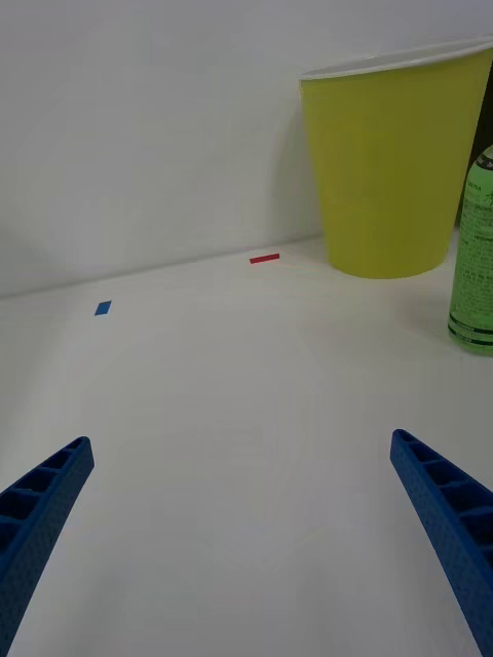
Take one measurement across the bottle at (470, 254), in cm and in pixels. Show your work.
Actual span ≈ 15.6 cm
Edge pixels: (470, 167), (470, 350)
Span in pixels = 350 - 167 = 183 px
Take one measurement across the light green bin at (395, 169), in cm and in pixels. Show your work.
Actual span ≈ 27.6 cm
Edge pixels: (394, 55), (431, 268)
Span in pixels = √((431 - 394)² + (268 - 55)²) = 216 px
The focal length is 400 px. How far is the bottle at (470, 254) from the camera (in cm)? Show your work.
Depth = focal length · actual span / span in pixels = 400 · 15.6 / 183 = 34.1 cm
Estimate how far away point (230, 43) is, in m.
0.49
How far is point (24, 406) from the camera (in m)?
0.41
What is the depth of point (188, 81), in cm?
51.1
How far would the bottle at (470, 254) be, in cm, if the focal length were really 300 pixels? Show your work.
Depth = focal length · actual span / span in pixels = 300 · 15.6 / 183 = 25.6 cm
